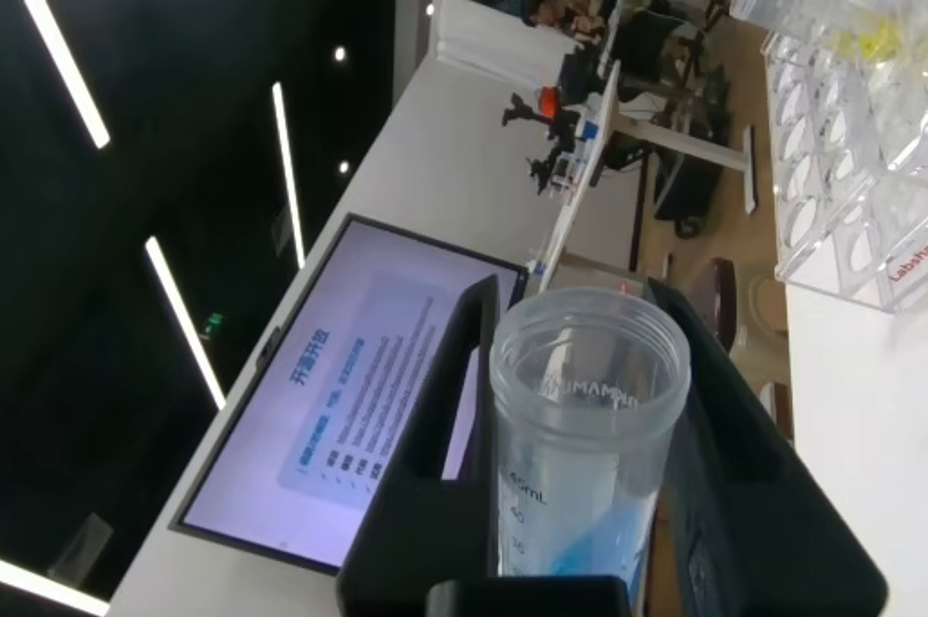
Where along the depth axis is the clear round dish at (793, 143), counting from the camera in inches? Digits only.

14.1

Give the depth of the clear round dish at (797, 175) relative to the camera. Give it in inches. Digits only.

13.3

